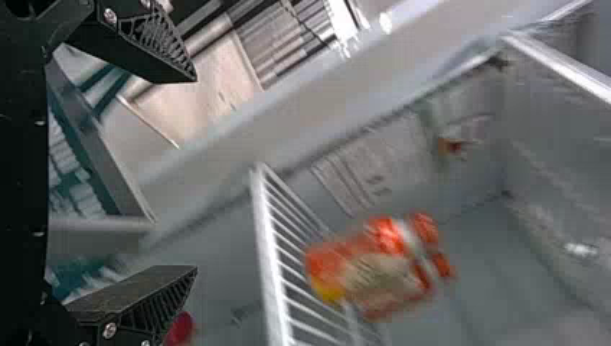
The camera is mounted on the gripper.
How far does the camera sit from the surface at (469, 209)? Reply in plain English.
That's 53.7 cm.
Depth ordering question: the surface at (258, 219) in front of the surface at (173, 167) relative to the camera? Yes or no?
yes
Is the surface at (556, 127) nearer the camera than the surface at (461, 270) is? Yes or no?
yes
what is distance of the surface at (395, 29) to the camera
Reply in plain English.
Estimated at 29.6 cm.
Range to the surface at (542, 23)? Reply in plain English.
It's roughly 31.7 cm from the lens.
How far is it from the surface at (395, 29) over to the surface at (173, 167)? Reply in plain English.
That's roughly 27.1 cm.
